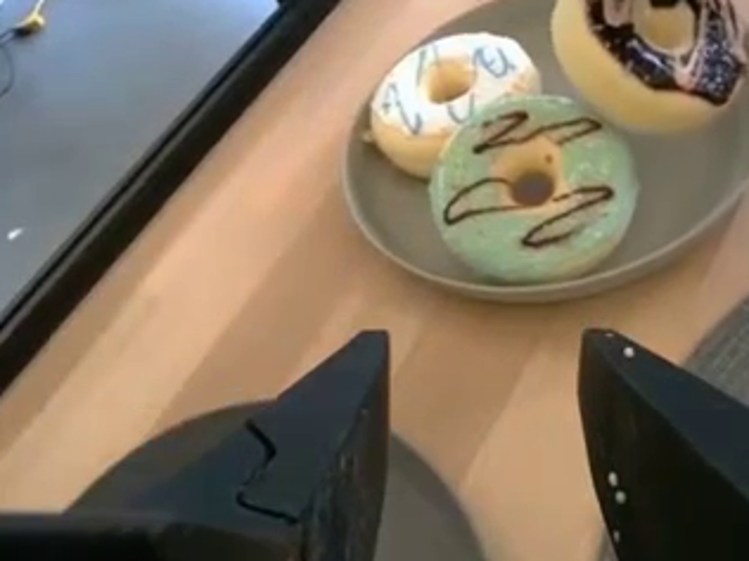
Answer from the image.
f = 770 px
If motion from the green donut @ <536, 183>'s position to the chocolate-iced donut @ <653, 60>'s position continued one more equal step, would it end up to the left or right of the chocolate-iced donut @ <653, 60>? -> right
In a left-to-right scan of the image, is the grey plate @ <700, 162> met before or after the midpoint? -> after
To touch the white donut @ <463, 72> and then the chocolate-iced donut @ <653, 60>, should the gripper travel to the left or right? -> right
If this photo were rotated 180 degrees, would the grey plate @ <700, 162> end up left of centre? -> yes
Which half of the frame is the worse place to drop a tool that must not touch the green donut @ <536, 183>, right or left? -> right
